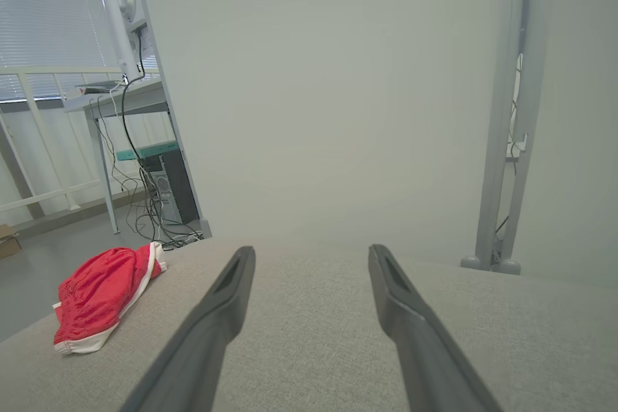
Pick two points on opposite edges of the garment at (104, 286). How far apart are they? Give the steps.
Real size ≈ 15.6 cm
Endpoints: (54, 347), (135, 250)
Apparent size = √((135 − 54)² + (347 − 250)²) = 126 px
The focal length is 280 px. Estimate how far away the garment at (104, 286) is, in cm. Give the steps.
Depth = focal length × real size / apparent size = 280 × 15.6 / 126 = 34.7 cm
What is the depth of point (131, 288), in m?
0.367
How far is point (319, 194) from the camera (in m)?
0.800
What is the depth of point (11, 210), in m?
1.804
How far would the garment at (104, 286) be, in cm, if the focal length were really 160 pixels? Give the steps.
Depth = focal length × real size / apparent size = 160 × 15.6 / 126 = 19.8 cm
